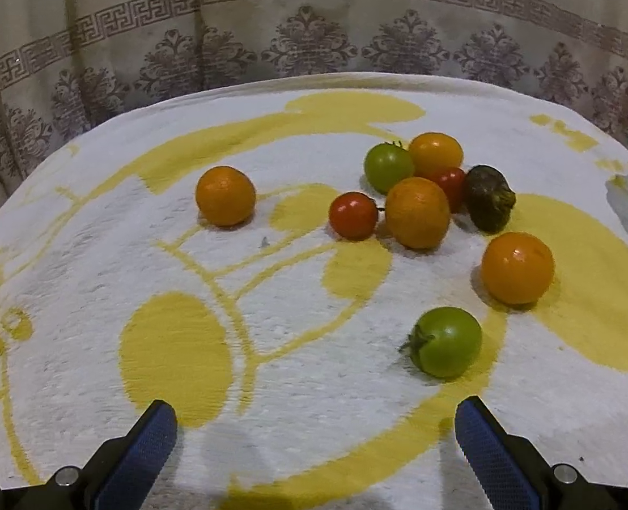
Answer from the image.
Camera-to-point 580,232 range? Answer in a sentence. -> From where the picture was taken, point 580,232 is about 7.7 inches away.
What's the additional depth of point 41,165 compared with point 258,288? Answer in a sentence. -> Point 41,165 is more remote from the camera than point 258,288 by 6.7 inches.
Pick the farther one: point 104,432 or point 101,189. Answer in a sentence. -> Between point 104,432 and point 101,189, the greater distance from the camera belongs to point 101,189.
